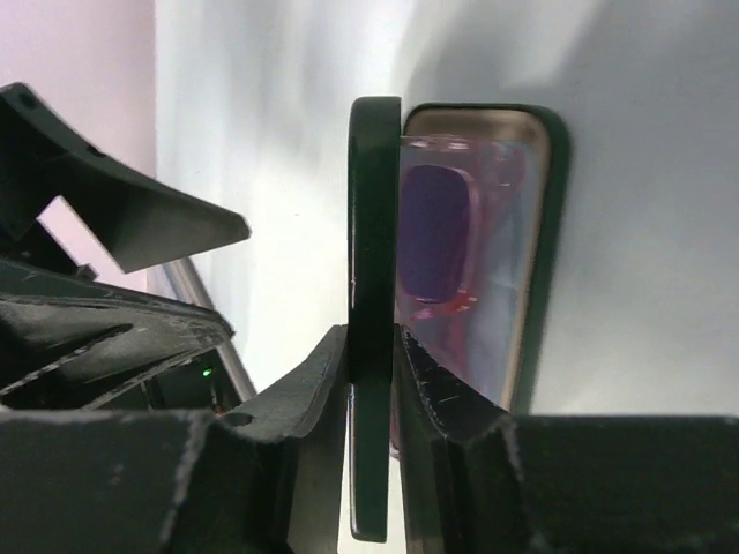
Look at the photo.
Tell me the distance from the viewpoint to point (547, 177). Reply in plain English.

Close to 0.144 metres.

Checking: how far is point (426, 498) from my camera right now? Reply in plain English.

I'd say 0.062 metres.

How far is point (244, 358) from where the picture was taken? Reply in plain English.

Roughly 0.449 metres.

